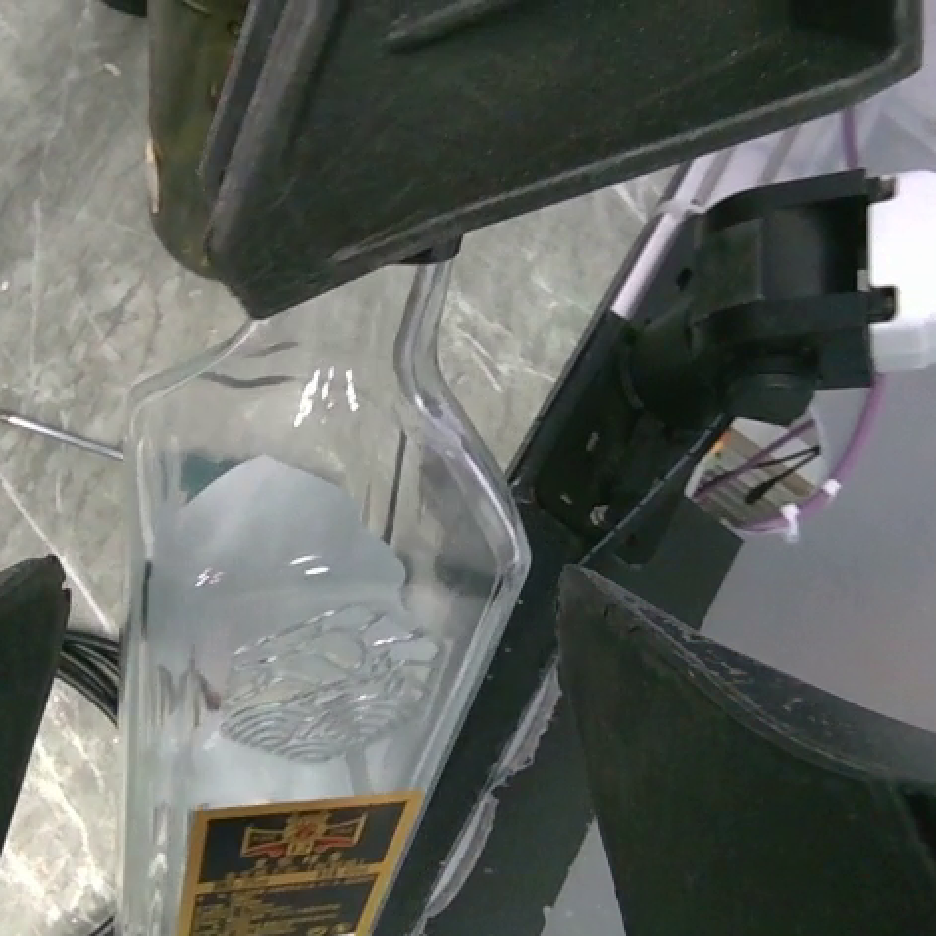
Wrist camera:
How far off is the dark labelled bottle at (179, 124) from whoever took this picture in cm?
30.5
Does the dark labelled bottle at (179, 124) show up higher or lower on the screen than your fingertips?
higher
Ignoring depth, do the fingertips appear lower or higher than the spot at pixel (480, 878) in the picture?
higher
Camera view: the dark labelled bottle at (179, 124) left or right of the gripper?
left
